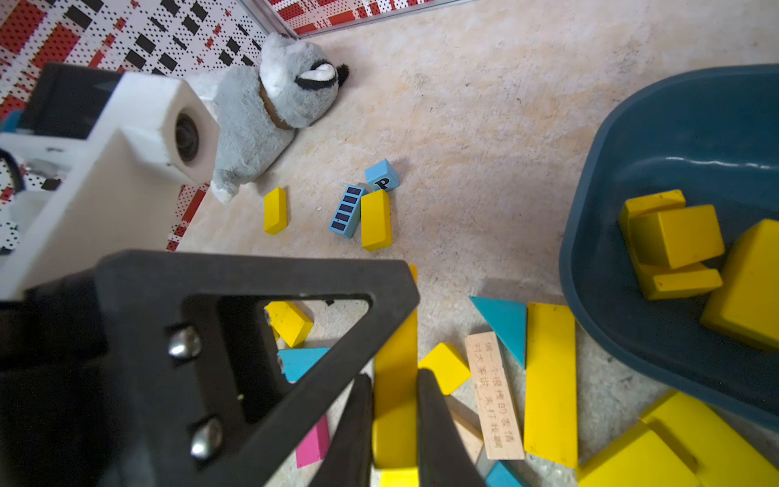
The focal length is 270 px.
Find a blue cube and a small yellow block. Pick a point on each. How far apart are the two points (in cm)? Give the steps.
Blue cube: at (382, 178), depth ≈ 30.1 cm
Small yellow block: at (377, 229), depth ≈ 29.3 cm
Difference in the image plane ≈ 5.3 cm
Depth difference = 30.1 − 29.3 = 0.8 cm
Straight-line distance = √(difference in the image plane² + depth difference²) = √(5.3² + 0.8²) = 5.4 cm
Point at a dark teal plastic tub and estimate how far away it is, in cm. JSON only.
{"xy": [691, 136], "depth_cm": 18.2}
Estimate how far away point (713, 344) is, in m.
0.16
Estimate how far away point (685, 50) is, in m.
0.23
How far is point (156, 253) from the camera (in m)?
0.07
